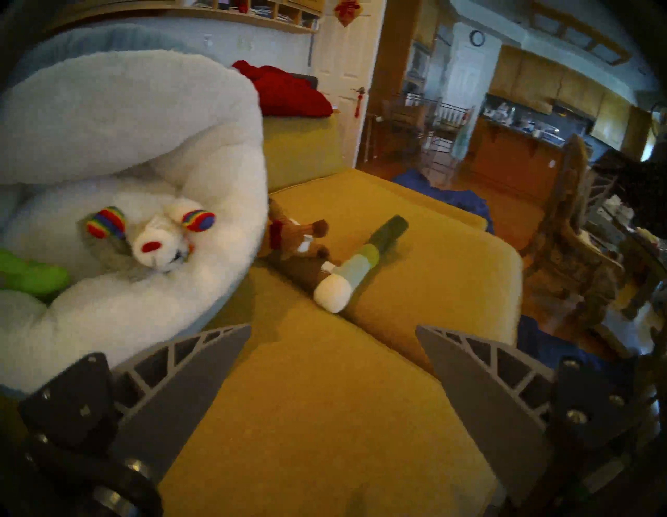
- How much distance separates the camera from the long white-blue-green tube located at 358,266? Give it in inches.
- 17.4 inches.
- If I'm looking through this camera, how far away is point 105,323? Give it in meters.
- 0.190 meters.
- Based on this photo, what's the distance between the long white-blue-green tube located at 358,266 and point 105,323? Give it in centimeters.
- 35.4 centimeters.
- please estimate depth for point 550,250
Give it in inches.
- 48.5 inches.
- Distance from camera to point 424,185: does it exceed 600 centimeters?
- No.
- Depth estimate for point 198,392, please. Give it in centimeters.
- 7.5 centimeters.
